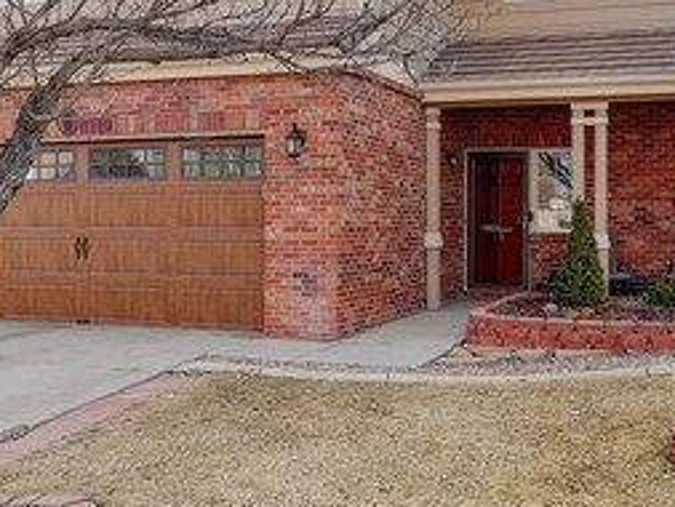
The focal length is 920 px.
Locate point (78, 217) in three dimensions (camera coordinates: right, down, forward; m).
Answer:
(-3.06, -0.43, 10.78)

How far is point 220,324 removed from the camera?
10.2 meters

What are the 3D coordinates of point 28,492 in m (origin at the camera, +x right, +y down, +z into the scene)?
(-1.68, 1.29, 5.02)

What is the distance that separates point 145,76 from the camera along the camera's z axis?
10135 millimetres

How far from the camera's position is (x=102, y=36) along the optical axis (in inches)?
171

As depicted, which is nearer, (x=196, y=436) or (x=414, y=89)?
(x=196, y=436)

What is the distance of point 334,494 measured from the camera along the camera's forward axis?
16.2 feet

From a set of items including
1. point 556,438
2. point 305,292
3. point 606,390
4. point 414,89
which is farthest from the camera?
point 414,89

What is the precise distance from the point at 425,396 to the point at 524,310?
3187mm

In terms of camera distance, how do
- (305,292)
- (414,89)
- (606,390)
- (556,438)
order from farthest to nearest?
(414,89), (305,292), (606,390), (556,438)

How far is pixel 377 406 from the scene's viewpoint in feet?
22.2

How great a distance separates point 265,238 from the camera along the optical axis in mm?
9883

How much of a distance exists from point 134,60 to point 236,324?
19.8ft

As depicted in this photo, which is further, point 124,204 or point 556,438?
point 124,204

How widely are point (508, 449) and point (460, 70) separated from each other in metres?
7.41

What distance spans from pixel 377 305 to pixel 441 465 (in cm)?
539

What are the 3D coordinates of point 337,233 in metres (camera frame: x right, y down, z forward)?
(0.00, -0.22, 9.68)

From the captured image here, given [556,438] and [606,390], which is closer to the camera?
[556,438]

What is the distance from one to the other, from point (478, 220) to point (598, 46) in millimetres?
3234

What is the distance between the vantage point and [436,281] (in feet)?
40.8

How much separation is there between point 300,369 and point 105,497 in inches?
130

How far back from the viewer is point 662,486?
4.99 metres

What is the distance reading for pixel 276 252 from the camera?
32.1ft
